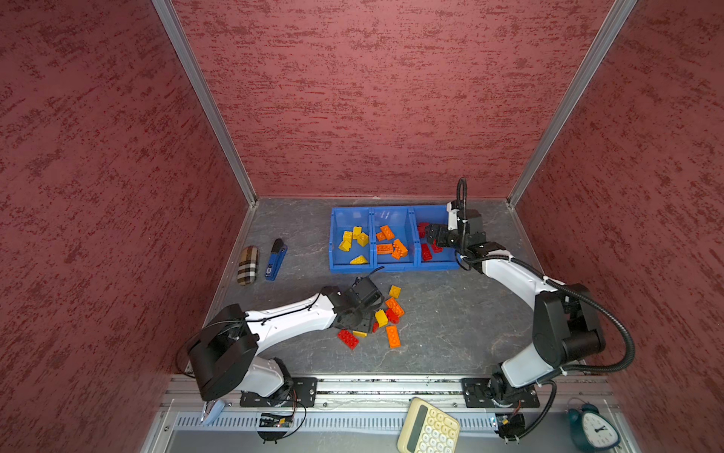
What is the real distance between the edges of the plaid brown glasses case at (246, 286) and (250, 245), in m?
0.161
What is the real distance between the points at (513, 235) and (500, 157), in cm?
32.2
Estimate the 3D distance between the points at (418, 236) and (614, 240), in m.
0.548
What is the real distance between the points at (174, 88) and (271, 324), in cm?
75.1
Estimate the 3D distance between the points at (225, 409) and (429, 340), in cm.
60.5
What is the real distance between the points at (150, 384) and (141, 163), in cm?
56.8
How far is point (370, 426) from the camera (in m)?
0.719
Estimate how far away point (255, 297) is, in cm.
94.5
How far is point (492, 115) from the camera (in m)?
0.957
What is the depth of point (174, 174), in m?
0.782
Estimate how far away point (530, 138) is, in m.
1.028
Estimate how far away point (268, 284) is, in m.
0.972
